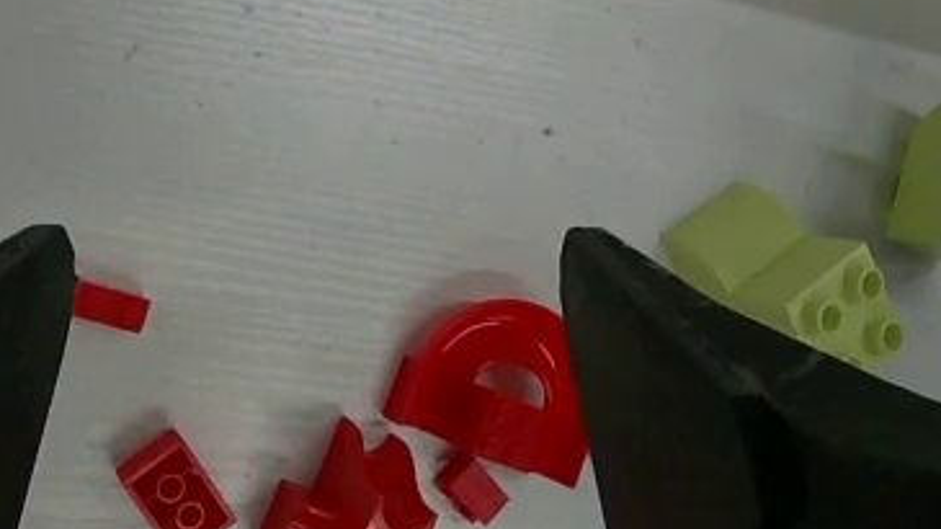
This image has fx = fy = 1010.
Reading the photo row by row from the bottom, which of the small red lego seen at <166, 478> or the tiny red brick seen at <96, 303> would you reach first?
the small red lego
Is the tiny red brick seen at <96, 303> inside a full-height crop that spans from the image's left edge to the gripper?
yes
Suppose the image is mirrored across its vertical midline. Is the small red lego seen at <166, 478> then right or left of centre?
right
